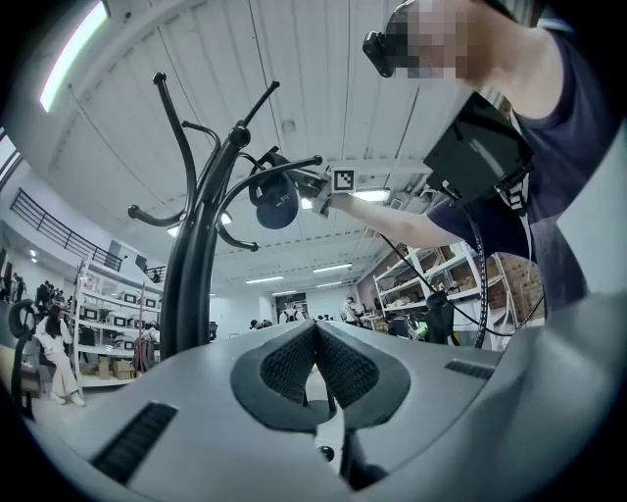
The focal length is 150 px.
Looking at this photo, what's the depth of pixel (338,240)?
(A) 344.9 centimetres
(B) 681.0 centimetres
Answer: (A)
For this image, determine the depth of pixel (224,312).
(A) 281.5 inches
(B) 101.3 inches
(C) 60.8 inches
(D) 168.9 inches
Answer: (D)
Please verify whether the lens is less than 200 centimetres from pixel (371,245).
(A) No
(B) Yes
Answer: (A)
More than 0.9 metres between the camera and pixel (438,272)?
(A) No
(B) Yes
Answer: (B)
